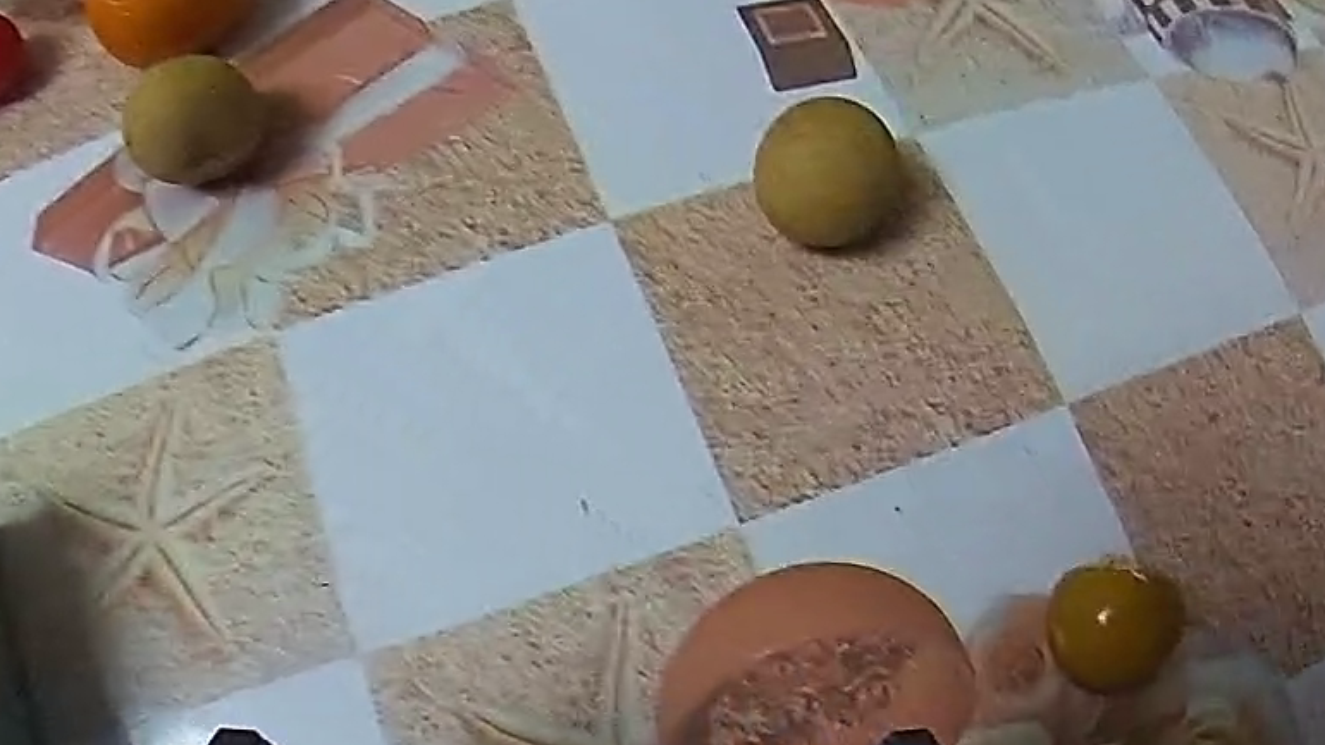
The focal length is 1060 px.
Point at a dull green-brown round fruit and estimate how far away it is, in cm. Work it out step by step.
Position in the image: (825, 167)
Opposite edges: (793, 107), (860, 241)
Size in pixels = √((860 - 793)² + (241 - 107)²) = 150 px
Physical size ≈ 2.6 cm
Depth = focal length · physical size / size in pixels = 1060 · 2.6 / 150 = 18.4 cm
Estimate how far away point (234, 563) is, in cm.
17.7
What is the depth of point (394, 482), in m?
0.180
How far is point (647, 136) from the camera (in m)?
0.202
